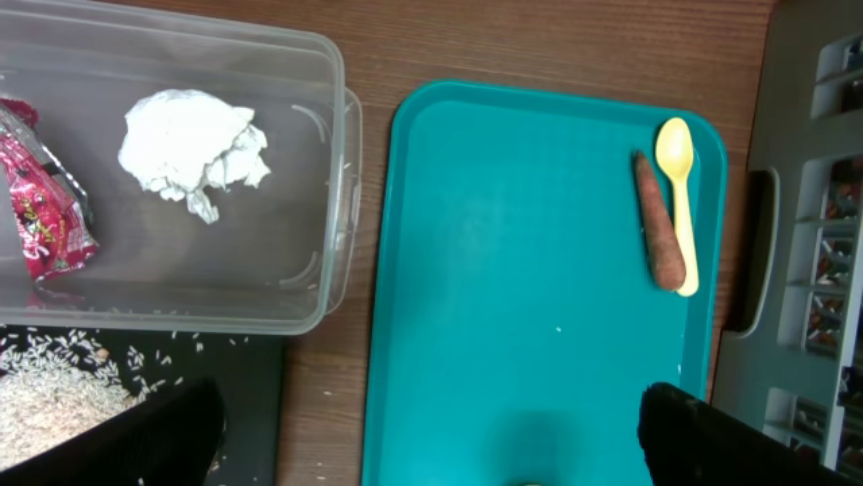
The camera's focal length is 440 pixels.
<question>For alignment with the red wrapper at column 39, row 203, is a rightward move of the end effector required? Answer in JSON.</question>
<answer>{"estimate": false}</answer>
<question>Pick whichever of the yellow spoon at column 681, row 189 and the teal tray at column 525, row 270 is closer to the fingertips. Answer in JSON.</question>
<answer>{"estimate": "teal tray"}</answer>
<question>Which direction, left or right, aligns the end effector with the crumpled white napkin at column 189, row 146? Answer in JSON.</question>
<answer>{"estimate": "left"}</answer>
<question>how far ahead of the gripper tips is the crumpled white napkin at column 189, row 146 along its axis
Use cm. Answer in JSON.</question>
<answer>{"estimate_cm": 23.8}</answer>
